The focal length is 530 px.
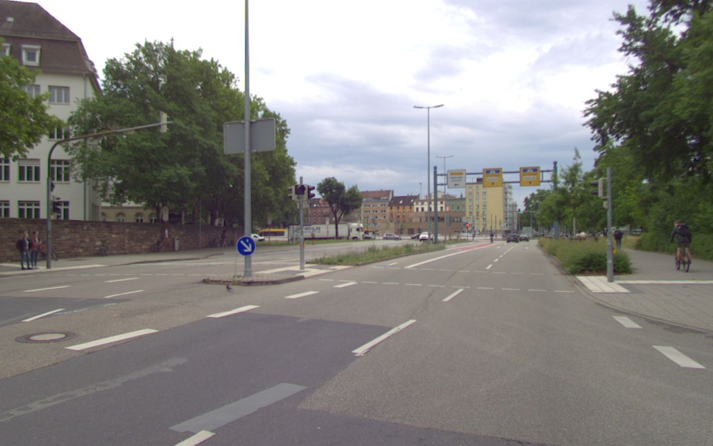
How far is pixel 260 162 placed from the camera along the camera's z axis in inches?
1859

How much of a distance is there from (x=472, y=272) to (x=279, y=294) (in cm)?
976

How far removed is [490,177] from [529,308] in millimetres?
41698

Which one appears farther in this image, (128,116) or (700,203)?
(128,116)

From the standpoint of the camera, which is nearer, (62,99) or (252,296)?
(252,296)

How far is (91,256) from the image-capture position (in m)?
30.4

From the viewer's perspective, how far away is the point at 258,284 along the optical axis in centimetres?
1431

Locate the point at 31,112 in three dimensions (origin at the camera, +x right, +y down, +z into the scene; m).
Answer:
(-14.27, -4.73, 22.25)

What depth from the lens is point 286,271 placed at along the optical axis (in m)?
18.4

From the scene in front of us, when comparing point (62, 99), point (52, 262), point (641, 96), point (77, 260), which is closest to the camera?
point (52, 262)

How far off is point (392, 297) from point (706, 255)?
71.7 feet

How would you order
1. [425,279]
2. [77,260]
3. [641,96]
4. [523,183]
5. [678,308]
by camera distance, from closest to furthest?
1. [678,308]
2. [425,279]
3. [77,260]
4. [641,96]
5. [523,183]

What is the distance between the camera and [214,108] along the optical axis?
152 ft

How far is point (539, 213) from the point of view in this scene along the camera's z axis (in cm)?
6936

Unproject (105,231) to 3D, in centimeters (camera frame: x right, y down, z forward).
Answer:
(-1673, 55, 3417)

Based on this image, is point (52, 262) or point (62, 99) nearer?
point (52, 262)

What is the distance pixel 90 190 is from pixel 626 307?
150ft

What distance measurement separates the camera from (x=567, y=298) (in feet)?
41.9

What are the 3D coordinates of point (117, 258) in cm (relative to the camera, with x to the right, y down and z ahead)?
(-1387, 199, 2988)

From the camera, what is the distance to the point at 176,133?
4307cm

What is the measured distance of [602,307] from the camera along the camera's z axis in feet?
37.1

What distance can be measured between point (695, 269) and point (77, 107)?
45021mm

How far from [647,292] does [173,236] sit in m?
36.5
